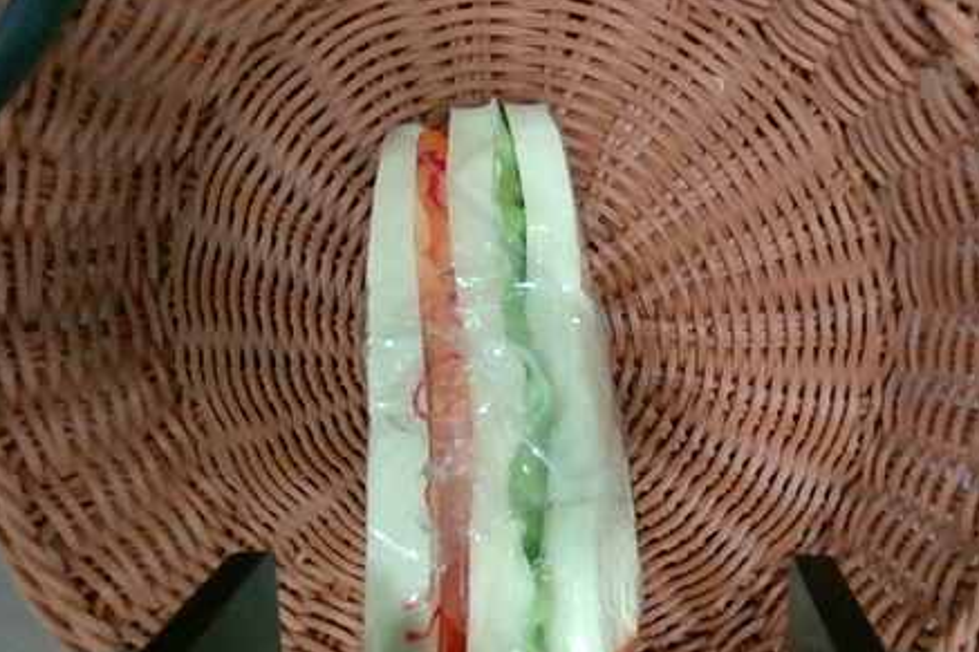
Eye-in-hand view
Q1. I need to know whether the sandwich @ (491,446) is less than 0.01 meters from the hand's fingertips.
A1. No

